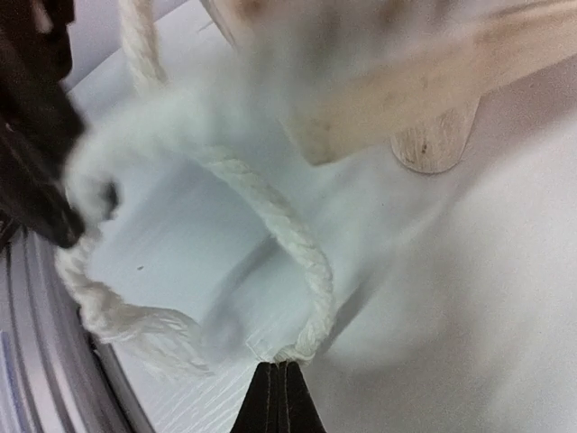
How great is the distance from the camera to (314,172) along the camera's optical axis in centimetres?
15.3

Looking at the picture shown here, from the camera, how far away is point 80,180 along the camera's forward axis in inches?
1.84

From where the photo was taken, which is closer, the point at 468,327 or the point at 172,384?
the point at 468,327

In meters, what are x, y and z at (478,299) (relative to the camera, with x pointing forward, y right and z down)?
(0.100, 0.075, 0.031)

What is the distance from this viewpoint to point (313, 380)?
0.344 feet

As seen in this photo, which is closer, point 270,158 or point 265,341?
point 265,341

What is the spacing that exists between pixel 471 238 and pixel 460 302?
28mm

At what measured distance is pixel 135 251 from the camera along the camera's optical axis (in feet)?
0.540

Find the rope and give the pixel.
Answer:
[288,244]

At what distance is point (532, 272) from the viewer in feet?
0.315

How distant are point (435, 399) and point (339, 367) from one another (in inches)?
1.50

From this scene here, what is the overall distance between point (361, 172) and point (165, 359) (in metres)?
0.124

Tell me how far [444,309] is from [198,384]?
10.4 centimetres

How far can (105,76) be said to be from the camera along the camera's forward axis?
0.348 meters

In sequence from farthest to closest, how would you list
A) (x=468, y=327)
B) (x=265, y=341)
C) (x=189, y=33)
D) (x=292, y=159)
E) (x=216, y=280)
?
(x=189, y=33) > (x=292, y=159) > (x=216, y=280) > (x=265, y=341) > (x=468, y=327)

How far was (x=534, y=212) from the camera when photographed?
4.21 inches

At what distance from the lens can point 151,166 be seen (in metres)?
0.198

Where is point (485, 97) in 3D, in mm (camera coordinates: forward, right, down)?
(145, 119, -70)
